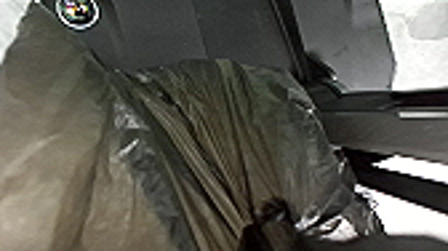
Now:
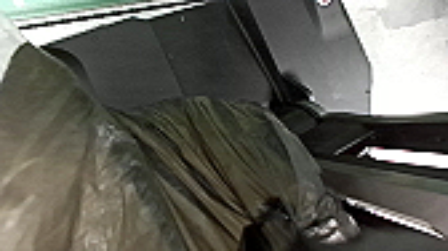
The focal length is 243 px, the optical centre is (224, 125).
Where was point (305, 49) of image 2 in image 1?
[333, 33]
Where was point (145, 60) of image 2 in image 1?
[175, 14]
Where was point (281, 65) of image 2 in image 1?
[307, 44]
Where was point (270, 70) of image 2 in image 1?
[295, 48]
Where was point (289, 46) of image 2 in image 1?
[317, 27]
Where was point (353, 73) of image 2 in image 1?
[376, 66]
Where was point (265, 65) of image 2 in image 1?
[291, 41]
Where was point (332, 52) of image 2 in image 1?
[359, 40]
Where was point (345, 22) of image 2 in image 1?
[377, 14]
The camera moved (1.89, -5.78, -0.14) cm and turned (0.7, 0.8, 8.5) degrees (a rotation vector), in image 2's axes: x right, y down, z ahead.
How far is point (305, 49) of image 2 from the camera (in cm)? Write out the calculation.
Same point in image 1: (333, 33)
Lens distortion: small
With the camera's turn undone = (333, 33) rotated by (-0.7, -0.8, -8.5) degrees = (314, 22)
Shift in y = 22 − 49 = -27 px
Pixels from centre = 22 − 125 = -103 px
Depth = (focal length × move down − pixels from centre × move ahead) / shift = (243 × (-5.78) − (-103) × (-0.14)) / (-27) = (-1404.54 − 14.42) / (-27) = -1418.96 / (-27) = 52.6 cm
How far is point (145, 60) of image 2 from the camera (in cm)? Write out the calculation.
Same point in image 1: (175, 14)
Lens distortion: small
With the camera's turn undone = (175, 14) rotated by (-0.7, -0.8, -8.5) degrees = (156, 26)
Shift in y = 26 − 60 = -34 px
Pixels from centre = 26 − 125 = -99 px
Depth = (focal length × move down − pixels from centre × move ahead) / shift = (243 × (-5.78) − (-99) × (-0.14)) / (-34) = (-1404.54 − 13.86) / (-34) = -1418.4 / (-34) = 41.7 cm
